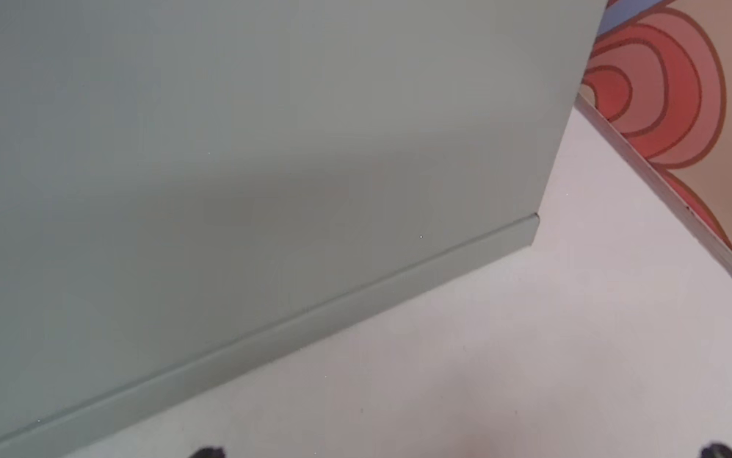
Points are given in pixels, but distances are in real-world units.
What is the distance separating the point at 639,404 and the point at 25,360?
20.8 cm

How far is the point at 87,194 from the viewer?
0.129m

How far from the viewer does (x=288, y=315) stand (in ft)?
0.647

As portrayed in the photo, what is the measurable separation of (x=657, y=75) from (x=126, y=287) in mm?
331

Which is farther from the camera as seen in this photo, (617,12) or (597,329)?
(617,12)

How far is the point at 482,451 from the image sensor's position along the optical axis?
0.608 feet

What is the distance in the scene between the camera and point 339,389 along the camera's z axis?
204mm

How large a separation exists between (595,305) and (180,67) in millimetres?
191

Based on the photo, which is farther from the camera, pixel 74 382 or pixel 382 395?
pixel 382 395

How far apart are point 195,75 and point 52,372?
0.332ft

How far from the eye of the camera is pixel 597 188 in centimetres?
26.0

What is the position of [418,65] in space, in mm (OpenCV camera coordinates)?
(15, -43, 137)

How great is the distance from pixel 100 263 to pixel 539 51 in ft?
0.452

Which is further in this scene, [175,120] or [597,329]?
[597,329]

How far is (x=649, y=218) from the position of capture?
24.6 cm

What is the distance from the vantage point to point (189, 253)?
155 millimetres

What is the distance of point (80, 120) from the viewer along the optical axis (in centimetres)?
11.6

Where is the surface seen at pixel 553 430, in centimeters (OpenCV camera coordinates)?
(7.4, 7.3, 18.7)

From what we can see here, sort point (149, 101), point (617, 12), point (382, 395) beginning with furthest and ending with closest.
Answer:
1. point (617, 12)
2. point (382, 395)
3. point (149, 101)

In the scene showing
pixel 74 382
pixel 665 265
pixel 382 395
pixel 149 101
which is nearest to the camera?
pixel 149 101

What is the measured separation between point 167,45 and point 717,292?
0.810 feet

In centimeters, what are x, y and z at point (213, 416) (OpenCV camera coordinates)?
(-5.3, 6.4, 20.2)

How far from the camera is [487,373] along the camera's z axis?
20.3 centimetres
